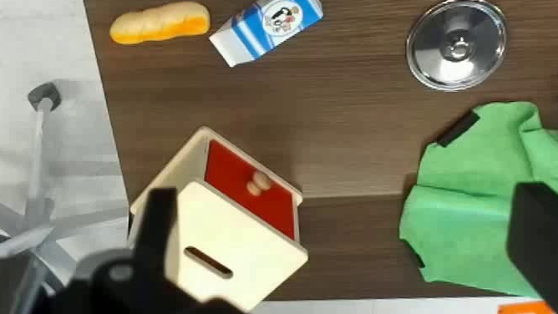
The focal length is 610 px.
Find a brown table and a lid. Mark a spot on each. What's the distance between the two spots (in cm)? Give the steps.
Brown table: at (352, 108), depth: about 65.4 cm
Lid: at (456, 43), depth: about 61.0 cm
Gap across the image: about 11.5 cm
Depth gap = 65.4 - 61.0 = 4.4 cm
Distance = sqrt(gap across the image^2 + depth gap^2) = sqrt(11.5^2 + 4.4^2) = 12.3 cm
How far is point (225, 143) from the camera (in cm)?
67.9
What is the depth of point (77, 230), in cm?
147.4
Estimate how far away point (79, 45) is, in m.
1.43
